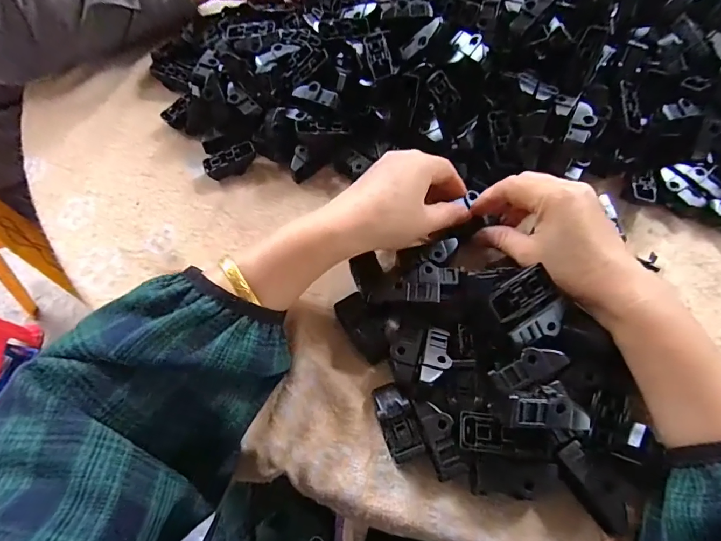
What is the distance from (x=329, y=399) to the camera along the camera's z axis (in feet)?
0.938

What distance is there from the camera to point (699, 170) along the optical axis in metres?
0.364

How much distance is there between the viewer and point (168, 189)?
37.7 cm

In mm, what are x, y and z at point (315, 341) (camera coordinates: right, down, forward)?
(-32, 50, 304)

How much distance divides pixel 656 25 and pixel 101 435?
1.714 ft

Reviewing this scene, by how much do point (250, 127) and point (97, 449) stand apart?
28.0 centimetres

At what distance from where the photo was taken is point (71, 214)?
370mm

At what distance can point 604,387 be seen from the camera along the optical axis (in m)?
0.268

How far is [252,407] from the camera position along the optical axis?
27.1 cm

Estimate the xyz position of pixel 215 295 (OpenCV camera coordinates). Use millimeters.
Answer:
(-86, 15, 252)

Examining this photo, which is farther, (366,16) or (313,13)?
(313,13)

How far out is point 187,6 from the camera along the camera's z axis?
0.461 m

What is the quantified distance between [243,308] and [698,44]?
0.431m

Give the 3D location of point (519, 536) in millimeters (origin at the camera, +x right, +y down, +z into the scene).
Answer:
(93, 155, 250)

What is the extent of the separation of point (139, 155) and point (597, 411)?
16.73 inches

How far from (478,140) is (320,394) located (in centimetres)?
24.2

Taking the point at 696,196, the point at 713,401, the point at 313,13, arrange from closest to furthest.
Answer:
1. the point at 713,401
2. the point at 696,196
3. the point at 313,13

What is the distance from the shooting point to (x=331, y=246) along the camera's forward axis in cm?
27.0

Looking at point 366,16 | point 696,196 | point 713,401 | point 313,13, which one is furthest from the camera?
point 313,13

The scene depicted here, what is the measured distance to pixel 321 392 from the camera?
0.288m

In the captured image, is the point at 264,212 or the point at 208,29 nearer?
the point at 264,212

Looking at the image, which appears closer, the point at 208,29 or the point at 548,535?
the point at 548,535

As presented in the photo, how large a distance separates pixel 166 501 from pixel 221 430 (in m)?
0.046
